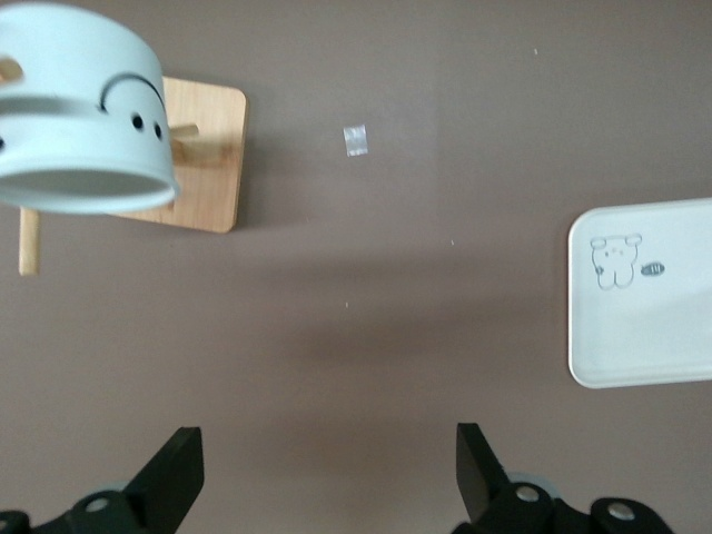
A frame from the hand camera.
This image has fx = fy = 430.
Camera-to-pixel (462, 288) range?
A: 14.5 inches
B: 20.4 inches
B
I want to know how far pixel (574, 117) is from the camera.
A: 10.9 inches
B: 32.6 inches
C: 18.9 inches
D: 6.3 inches
C
What depth does the camera see pixel (569, 49) at?
A: 18.4 inches
B: 36.1 inches
A
How far does the camera sit from pixel (392, 102)?
A: 29.0 inches
B: 18.9 inches
B
